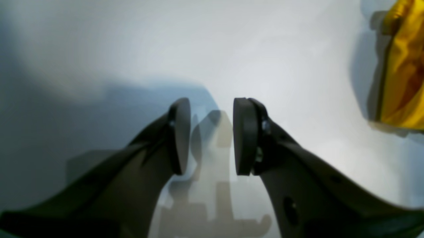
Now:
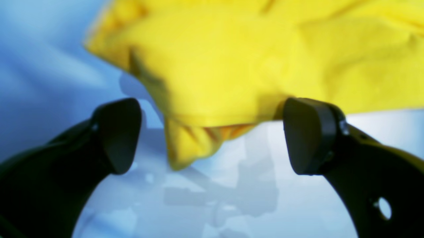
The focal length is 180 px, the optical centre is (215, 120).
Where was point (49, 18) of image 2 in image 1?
out of view
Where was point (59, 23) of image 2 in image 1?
out of view
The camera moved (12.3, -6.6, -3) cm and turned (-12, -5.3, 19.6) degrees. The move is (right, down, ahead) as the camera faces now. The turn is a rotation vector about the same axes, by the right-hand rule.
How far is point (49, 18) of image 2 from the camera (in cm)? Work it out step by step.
Same point in image 1: out of view, so can't triangulate
Depth by eye ≈ 15.3 cm
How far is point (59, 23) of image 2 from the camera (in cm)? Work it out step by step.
Same point in image 1: out of view, so can't triangulate
Depth by eye ≈ 15.2 cm
